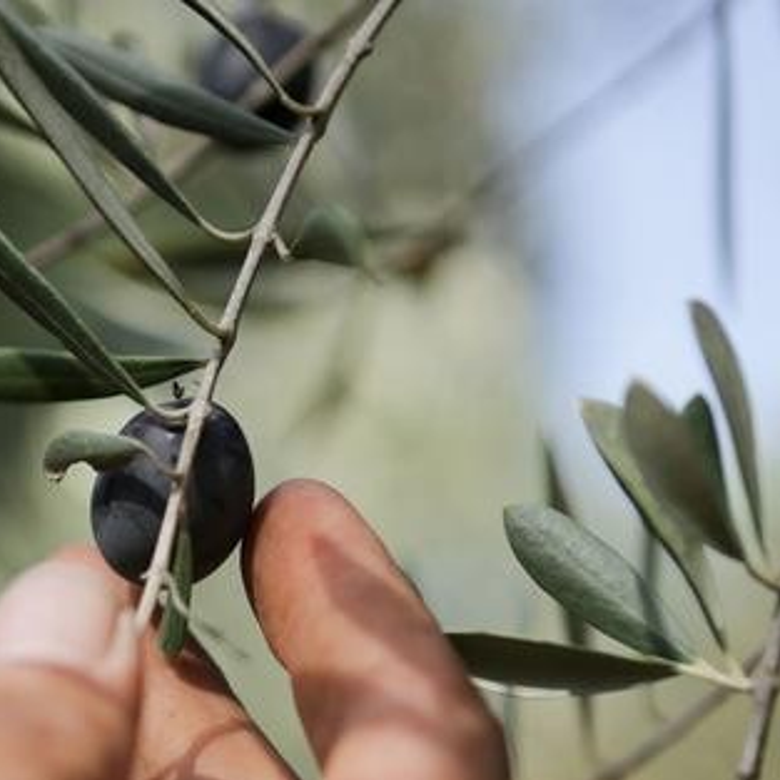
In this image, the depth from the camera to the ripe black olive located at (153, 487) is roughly 30.3 centimetres.
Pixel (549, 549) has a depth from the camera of 30.5 centimetres.
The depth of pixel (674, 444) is 32.0 centimetres.
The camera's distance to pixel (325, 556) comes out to 28.2 centimetres.
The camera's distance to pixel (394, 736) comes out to 25.1 centimetres.
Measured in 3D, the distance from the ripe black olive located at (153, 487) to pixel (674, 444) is 6.3 centimetres.
